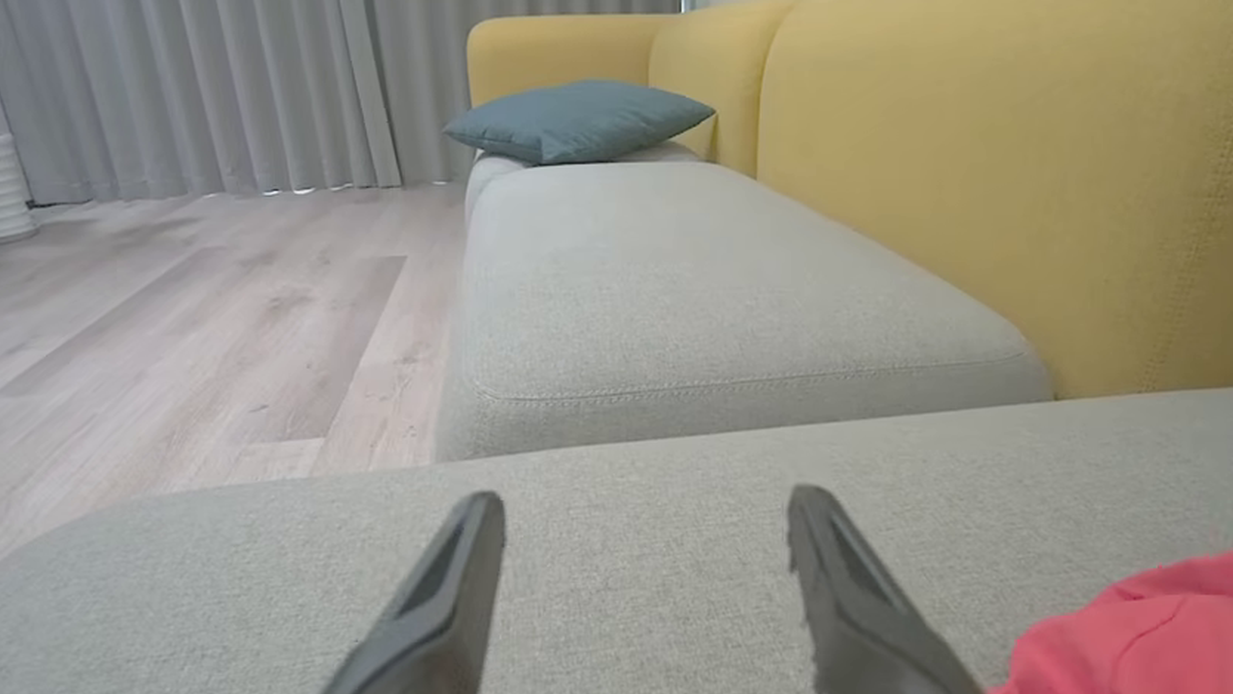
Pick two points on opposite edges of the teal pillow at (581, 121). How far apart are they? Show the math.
Physical size ≈ 64.8 cm
Edges: (445, 129), (711, 114)
Size in the image = sqrt((711 - 445)^2 + (129 - 114)^2) = 266 px
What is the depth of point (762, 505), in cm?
35.9
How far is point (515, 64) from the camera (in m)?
2.555
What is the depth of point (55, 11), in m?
2.914
